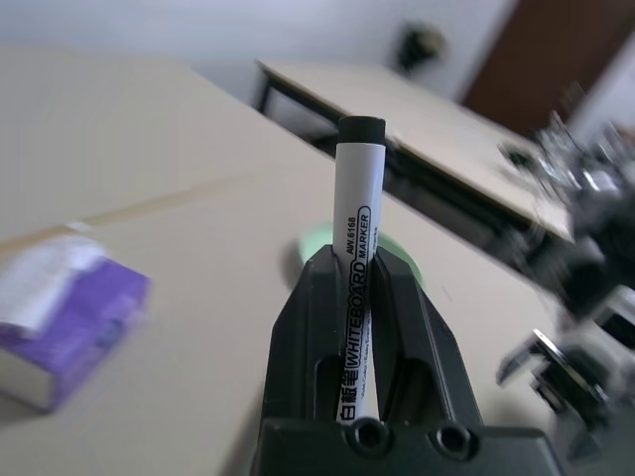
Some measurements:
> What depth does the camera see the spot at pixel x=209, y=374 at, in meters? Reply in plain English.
Relative to the camera, the spot at pixel x=209, y=374 sits at a depth of 0.38 meters.
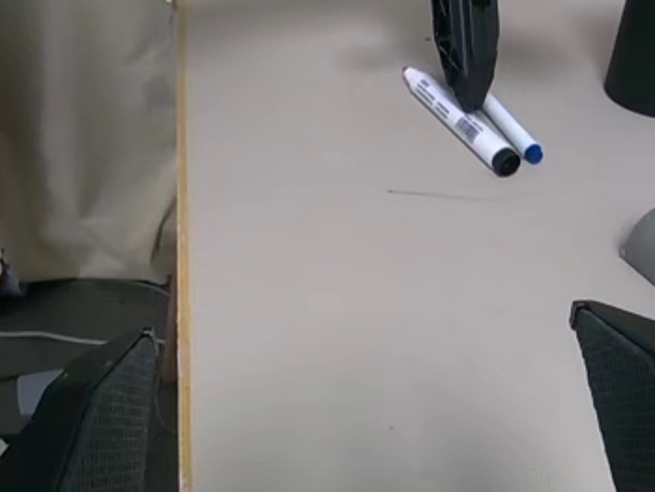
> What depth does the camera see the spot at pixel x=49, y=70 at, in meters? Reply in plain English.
Relative to the camera, the spot at pixel x=49, y=70 sits at a depth of 1.11 meters.
